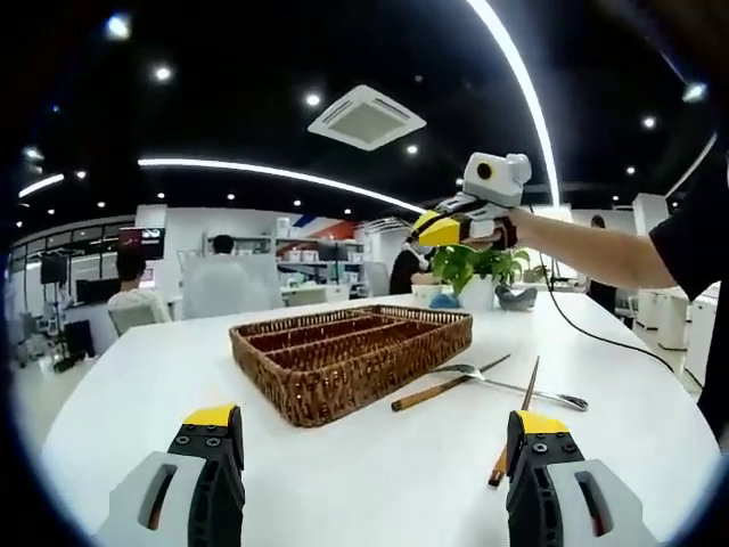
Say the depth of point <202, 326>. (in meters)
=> roughly 0.585 meters
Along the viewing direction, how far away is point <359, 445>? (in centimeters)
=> roughly 15.8 centimeters
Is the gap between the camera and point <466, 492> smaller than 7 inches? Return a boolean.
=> true
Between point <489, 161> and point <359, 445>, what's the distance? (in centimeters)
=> roughly 33.4 centimeters
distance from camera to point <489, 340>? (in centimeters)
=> roughly 42.2 centimeters
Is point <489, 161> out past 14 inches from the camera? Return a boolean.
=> false
